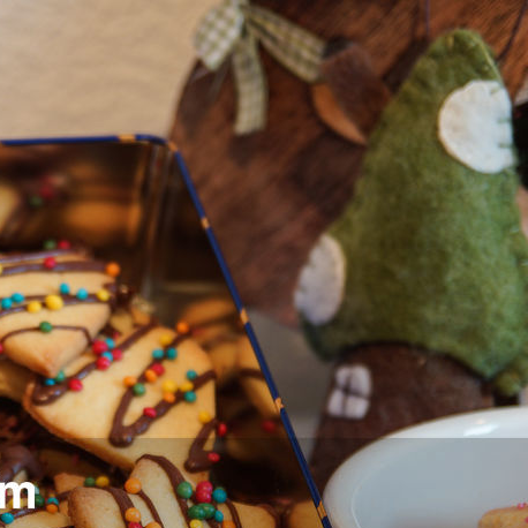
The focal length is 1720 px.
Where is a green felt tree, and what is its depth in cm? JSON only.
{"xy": [435, 232], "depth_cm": 49.5}
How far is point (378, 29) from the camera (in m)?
0.52
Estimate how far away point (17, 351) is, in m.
0.46
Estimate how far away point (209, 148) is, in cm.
58.3
